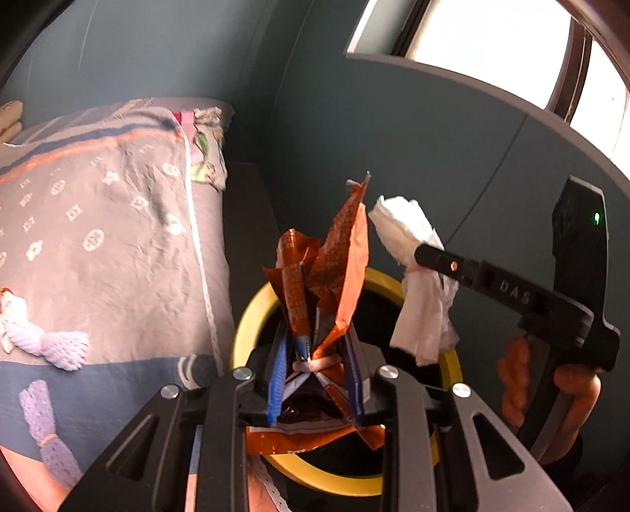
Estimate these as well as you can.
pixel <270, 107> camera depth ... 52 inches
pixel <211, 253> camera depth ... 14 inches
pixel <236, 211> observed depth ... 47 inches
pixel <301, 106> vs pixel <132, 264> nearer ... pixel <132, 264>
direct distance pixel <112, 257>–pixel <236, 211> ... 38 inches
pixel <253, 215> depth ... 47 inches
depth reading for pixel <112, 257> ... 11 inches
